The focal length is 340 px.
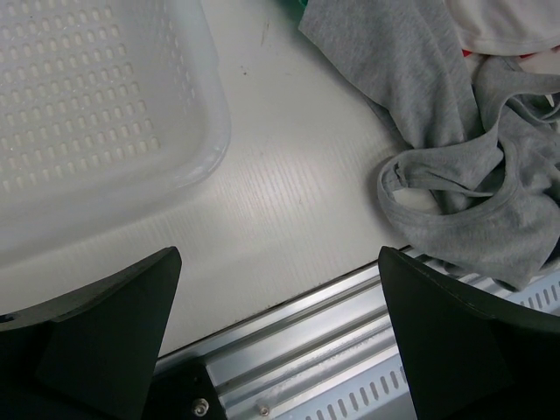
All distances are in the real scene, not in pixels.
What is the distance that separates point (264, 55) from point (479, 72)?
22.2 centimetres

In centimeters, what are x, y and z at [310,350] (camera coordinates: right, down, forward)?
(2.5, 12.1, 30.8)

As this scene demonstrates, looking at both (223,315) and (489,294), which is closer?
(489,294)

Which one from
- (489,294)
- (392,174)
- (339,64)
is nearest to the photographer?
(489,294)

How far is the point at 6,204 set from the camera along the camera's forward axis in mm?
257

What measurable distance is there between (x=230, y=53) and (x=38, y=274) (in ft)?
0.79

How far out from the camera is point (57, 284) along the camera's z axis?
267mm

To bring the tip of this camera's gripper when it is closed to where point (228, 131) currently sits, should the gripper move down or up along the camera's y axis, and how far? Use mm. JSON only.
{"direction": "up", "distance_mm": 65}

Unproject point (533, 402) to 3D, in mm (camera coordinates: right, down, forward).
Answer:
(46, 34, 62)

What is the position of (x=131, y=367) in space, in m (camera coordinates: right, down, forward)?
(-0.046, 0.046, 0.104)

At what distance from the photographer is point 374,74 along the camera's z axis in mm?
292

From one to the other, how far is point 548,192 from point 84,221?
36.1 cm

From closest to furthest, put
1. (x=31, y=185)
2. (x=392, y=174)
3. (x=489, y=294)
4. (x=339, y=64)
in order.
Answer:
1. (x=489, y=294)
2. (x=31, y=185)
3. (x=339, y=64)
4. (x=392, y=174)

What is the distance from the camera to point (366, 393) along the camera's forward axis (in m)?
0.32

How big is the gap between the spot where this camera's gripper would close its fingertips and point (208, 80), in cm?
11.0

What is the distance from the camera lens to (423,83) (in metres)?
0.29

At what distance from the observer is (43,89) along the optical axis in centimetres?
26.5

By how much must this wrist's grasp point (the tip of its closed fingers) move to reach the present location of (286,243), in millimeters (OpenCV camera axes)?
(6, 8, 158)

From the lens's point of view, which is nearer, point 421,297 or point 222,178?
point 421,297

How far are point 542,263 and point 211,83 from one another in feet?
1.04

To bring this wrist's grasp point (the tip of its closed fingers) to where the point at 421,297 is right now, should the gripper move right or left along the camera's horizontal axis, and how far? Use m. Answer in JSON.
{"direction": "right", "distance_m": 0.045}

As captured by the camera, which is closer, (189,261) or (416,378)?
(416,378)

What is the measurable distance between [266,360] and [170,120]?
8.51 inches

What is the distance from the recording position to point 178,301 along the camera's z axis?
0.29m

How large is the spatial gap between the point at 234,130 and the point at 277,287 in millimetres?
143

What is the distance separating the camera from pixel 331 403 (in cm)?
31.2

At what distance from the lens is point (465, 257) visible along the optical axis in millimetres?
299
